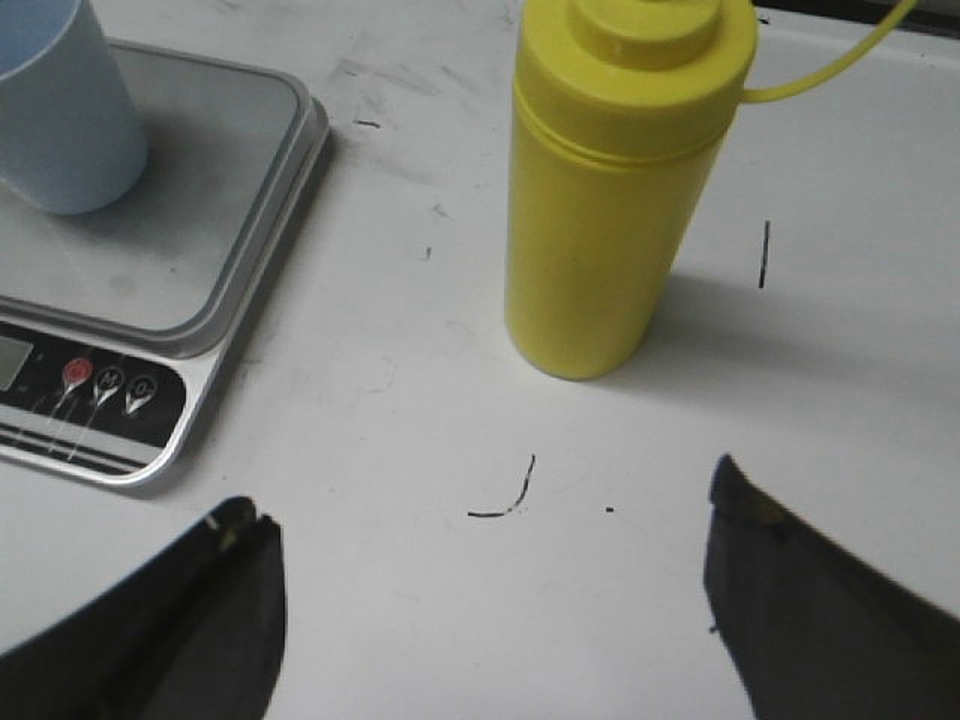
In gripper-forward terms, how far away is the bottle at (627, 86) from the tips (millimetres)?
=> Still 93 millimetres.
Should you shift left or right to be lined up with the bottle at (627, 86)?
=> Looks like right.
